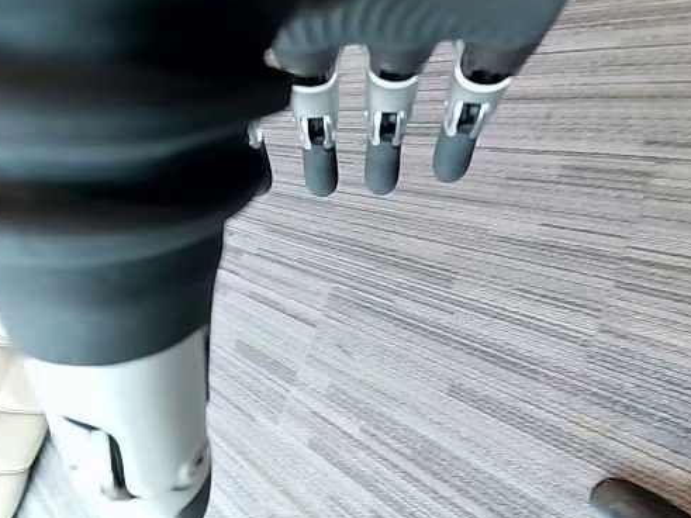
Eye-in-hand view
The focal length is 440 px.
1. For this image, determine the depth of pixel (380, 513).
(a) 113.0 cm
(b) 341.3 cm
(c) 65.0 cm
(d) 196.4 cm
c
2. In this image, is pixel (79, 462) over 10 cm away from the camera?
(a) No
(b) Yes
a
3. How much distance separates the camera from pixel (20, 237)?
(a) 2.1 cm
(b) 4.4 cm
b
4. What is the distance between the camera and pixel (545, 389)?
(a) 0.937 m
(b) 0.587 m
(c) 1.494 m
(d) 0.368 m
b
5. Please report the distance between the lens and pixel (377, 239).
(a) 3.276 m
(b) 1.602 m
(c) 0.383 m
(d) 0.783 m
d
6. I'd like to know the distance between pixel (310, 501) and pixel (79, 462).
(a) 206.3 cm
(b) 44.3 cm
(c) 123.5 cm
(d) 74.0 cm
d
